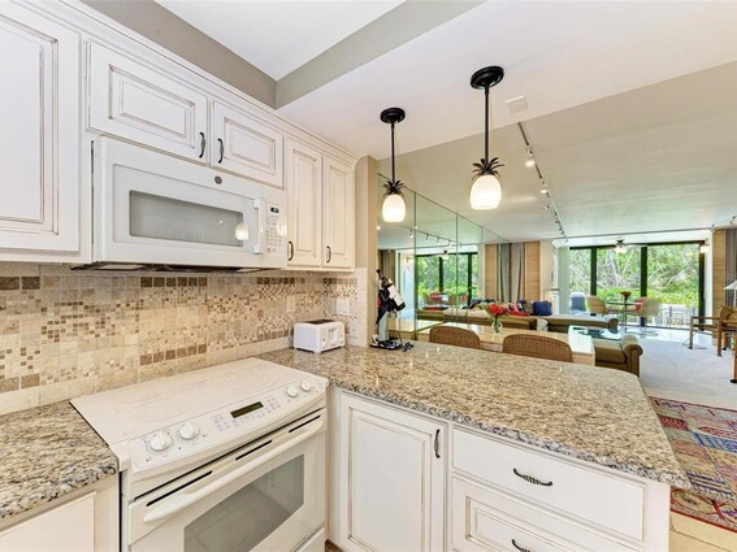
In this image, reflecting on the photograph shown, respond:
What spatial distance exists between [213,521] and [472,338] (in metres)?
2.15

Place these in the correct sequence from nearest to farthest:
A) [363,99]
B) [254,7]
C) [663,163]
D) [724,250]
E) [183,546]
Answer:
[183,546] → [254,7] → [363,99] → [663,163] → [724,250]

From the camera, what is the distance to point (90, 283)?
4.11 ft

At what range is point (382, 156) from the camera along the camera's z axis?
2.26 m

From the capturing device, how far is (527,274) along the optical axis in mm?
9441

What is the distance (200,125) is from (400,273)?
3193 millimetres

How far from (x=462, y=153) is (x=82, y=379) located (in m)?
2.86

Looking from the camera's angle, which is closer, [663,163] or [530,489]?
[530,489]

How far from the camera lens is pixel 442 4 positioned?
42.9 inches

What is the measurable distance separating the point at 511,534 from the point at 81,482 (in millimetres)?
1284

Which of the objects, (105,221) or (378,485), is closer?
(105,221)

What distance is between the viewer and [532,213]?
532cm

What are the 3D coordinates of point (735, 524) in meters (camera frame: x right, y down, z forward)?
(2.06, 1.40, 1.89)

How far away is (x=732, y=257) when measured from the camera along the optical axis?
24.2 ft

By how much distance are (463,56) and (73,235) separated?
1.52 m

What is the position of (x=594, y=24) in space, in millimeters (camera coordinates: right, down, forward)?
(752, -845, 1095)

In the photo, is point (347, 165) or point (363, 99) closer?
point (363, 99)

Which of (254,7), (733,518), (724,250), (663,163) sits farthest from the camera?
(724,250)

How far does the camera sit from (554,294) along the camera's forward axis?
921 cm

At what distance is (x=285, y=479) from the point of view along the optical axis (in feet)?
4.26

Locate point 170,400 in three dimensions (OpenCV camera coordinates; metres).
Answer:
(-0.78, 0.49, 1.19)

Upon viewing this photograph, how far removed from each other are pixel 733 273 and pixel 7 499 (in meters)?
11.1

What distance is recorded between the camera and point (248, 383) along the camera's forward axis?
1.39m
